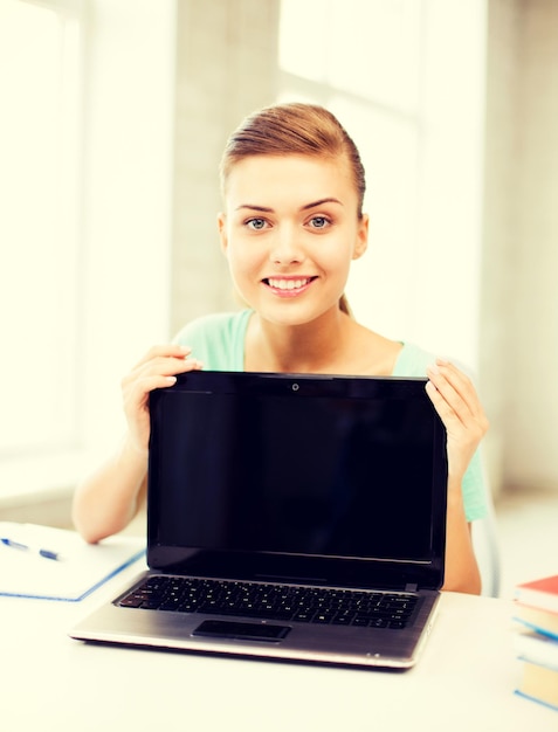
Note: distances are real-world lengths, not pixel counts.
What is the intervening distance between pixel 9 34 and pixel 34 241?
47 centimetres

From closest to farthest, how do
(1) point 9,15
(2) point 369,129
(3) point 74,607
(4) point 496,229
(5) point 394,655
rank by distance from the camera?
1. (5) point 394,655
2. (3) point 74,607
3. (1) point 9,15
4. (2) point 369,129
5. (4) point 496,229

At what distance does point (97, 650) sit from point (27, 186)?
1.51 m

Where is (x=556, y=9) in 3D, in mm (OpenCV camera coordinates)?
(1357, -1744, 4363)

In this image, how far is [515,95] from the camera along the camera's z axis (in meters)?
4.39

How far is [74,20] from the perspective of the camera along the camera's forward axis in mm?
2100

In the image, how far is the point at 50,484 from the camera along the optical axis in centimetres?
180

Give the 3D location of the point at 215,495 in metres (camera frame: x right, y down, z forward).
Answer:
(-0.07, 0.15, 1.03)

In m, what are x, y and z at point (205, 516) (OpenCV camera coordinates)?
(-0.09, 0.17, 1.03)

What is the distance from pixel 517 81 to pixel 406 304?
1.38 m

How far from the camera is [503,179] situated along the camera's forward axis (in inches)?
169

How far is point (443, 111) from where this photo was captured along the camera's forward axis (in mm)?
3963

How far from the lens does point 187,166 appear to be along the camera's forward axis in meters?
2.14

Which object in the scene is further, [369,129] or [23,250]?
[369,129]

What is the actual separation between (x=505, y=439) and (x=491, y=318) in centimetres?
68

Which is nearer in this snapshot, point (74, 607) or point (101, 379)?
point (74, 607)

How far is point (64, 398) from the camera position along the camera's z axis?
2.14 metres

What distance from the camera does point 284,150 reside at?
1.17 metres

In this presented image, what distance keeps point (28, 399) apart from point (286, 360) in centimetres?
96

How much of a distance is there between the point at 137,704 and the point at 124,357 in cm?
142

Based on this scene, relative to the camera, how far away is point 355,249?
4.24 ft

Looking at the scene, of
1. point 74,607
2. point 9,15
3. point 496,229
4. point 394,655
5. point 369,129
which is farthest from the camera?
point 496,229
